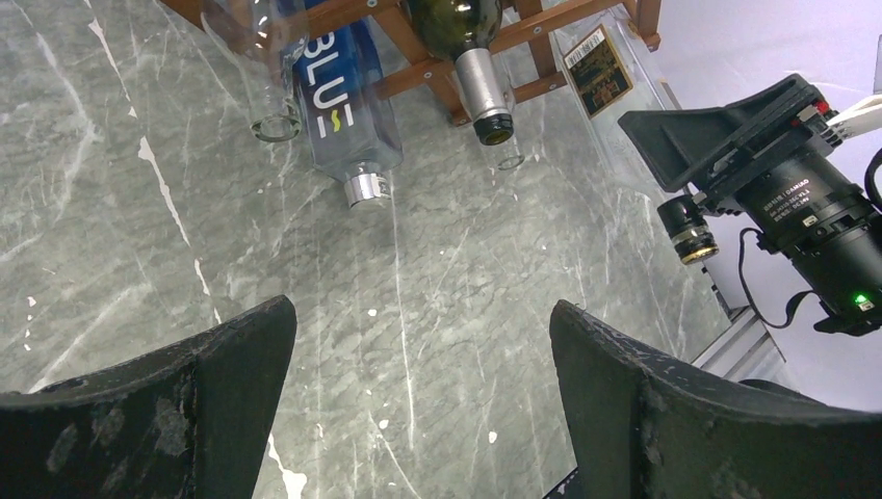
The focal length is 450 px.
Compare the blue bottle located at (347, 116) and the wine rack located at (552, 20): which is nearer the fingertips?
=> the blue bottle
Compare the silver cap located at (365, 187) and the dark bottle located at (458, 25): which is nearer the fingertips?
=> the silver cap
